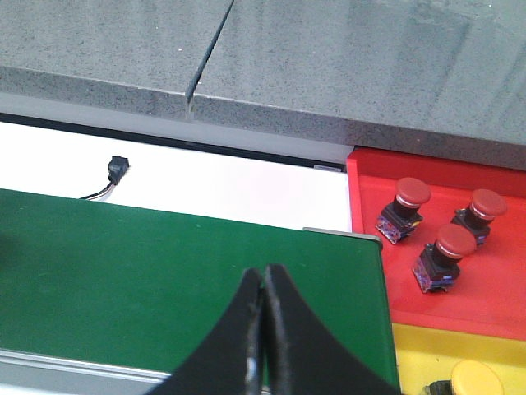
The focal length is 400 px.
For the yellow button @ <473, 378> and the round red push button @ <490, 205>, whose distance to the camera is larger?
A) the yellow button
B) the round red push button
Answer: B) the round red push button
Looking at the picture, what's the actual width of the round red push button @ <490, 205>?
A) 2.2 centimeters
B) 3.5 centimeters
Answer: B) 3.5 centimeters
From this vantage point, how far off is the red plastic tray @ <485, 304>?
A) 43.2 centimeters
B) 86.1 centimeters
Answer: A) 43.2 centimeters
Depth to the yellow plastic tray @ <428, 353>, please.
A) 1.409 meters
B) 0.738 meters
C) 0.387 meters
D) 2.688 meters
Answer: C) 0.387 meters
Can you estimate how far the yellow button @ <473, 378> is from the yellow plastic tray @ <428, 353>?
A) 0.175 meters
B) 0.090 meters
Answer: B) 0.090 meters
